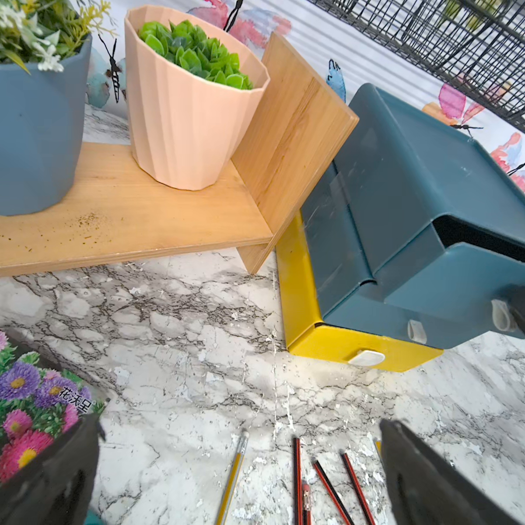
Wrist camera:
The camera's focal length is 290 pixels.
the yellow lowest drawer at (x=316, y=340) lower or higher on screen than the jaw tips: higher
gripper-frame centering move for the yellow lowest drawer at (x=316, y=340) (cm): right 9 / down 12
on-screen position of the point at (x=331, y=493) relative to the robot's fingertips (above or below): below
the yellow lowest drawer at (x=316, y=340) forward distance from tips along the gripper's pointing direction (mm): 191
